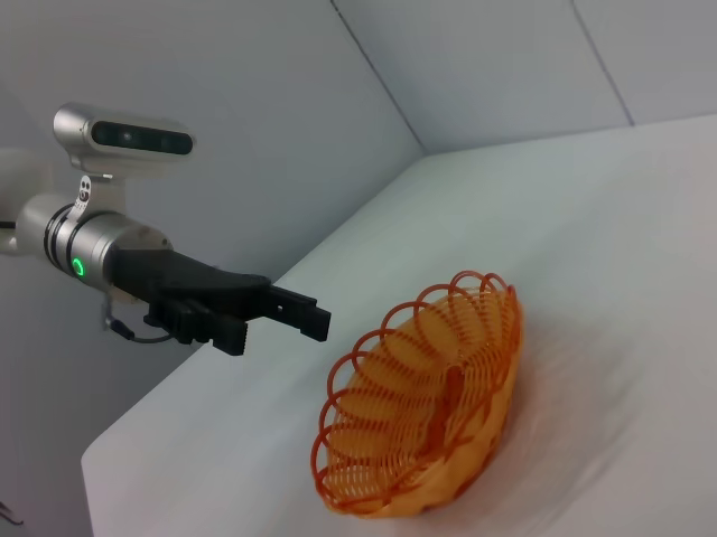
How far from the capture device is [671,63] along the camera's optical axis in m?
0.554

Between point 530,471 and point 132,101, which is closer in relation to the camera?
point 530,471

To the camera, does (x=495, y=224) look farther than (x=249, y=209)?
No

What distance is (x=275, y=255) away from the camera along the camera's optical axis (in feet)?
3.145

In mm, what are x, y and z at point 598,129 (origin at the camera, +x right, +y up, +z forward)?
(229, 139, 673)

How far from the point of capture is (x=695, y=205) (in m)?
0.467

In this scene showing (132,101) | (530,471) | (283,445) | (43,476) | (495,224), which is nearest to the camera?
(530,471)

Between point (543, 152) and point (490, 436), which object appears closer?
point (490, 436)

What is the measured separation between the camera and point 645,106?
607mm

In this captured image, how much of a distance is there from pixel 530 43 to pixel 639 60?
122mm

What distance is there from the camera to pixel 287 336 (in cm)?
72.2

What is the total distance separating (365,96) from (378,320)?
1.493 feet

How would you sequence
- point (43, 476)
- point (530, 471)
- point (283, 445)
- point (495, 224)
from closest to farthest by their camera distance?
point (530, 471) → point (283, 445) → point (495, 224) → point (43, 476)

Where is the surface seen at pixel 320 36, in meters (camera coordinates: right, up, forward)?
(-0.061, 0.319, 0.929)

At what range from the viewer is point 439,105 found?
0.879 m

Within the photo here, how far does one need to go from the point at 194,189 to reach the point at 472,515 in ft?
2.155

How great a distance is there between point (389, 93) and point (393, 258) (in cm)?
34.6

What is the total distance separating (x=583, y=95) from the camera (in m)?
0.659

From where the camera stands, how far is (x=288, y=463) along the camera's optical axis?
20.04 inches

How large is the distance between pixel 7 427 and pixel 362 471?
28.90 inches

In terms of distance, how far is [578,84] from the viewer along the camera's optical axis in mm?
654

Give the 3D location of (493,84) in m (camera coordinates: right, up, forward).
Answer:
(0.142, 0.207, 0.758)

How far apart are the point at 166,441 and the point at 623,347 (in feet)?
1.554
